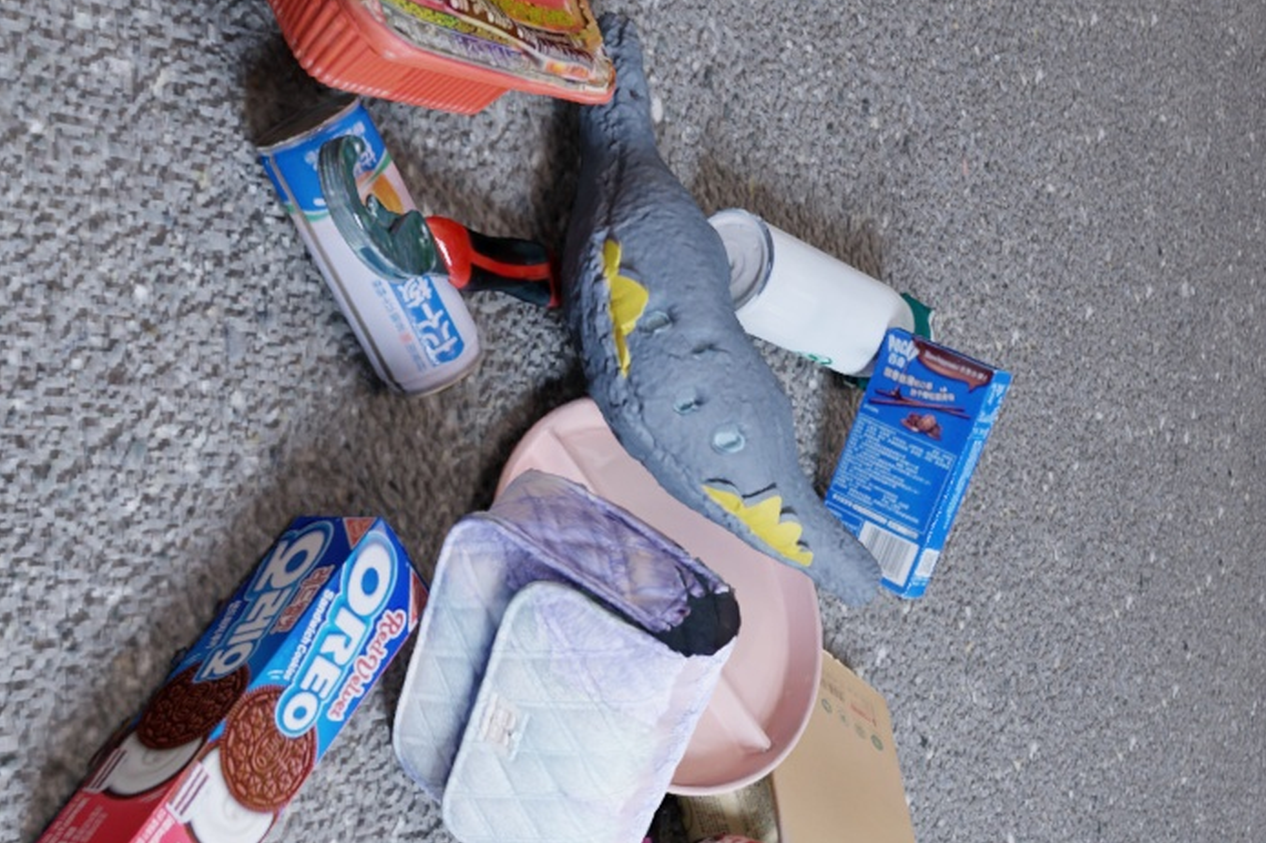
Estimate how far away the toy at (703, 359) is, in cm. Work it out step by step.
Edges: (602, 15), (868, 603)
Real size across the line of sight ~ 34.9 cm
Size in the image = sqrt((868 - 602)**2 + (603 - 15)**2) = 645 px
Focal length ~ 1670 px
Distance from the camera = focal length * real size / size in the image = 1670 * 34.9 / 645 = 90.4 cm
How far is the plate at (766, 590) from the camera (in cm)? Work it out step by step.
Edges: (574, 399), (784, 760)
Real size across the line of sight ~ 22.9 cm
Size in the image = sqrt((784 - 574)**2 + (760 - 399)**2) = 418 px
Distance from the camera = focal length * real size / size in the image = 1670 * 22.9 / 418 = 91.5 cm
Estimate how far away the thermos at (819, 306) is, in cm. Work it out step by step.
Edges: (708, 217), (929, 334)
Real size across the line of sight ~ 16.1 cm
Size in the image = sqrt((929 - 708)**2 + (334 - 217)**2) = 250 px
Distance from the camera = focal length * real size / size in the image = 1670 * 16.1 / 250 = 107.5 cm
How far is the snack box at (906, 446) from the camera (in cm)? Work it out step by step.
Edges: (975, 359), (884, 586)
Real size across the line of sight ~ 15.9 cm
Size in the image = sqrt((975 - 884)**2 + (586 - 359)**2) = 245 px
Distance from the camera = focal length * real size / size in the image = 1670 * 15.9 / 245 = 108.4 cm
